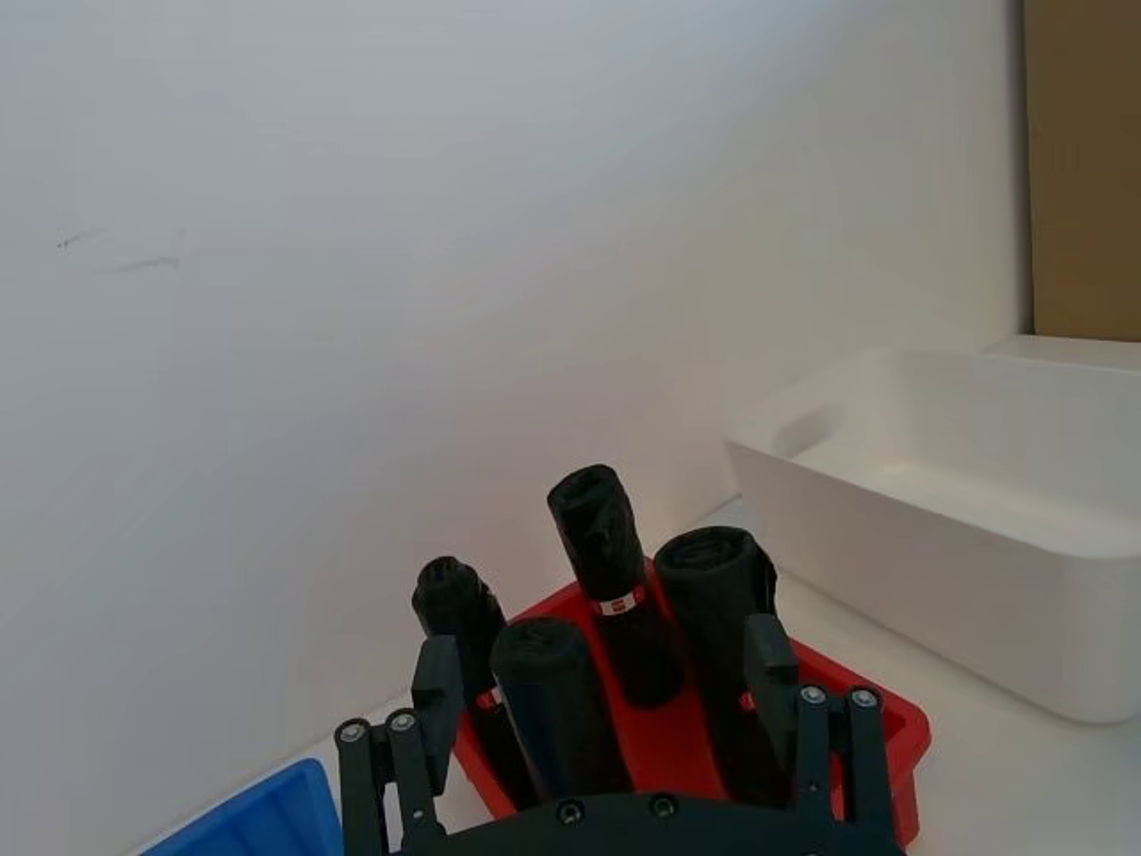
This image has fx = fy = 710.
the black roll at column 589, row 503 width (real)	36 millimetres
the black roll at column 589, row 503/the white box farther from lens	the white box
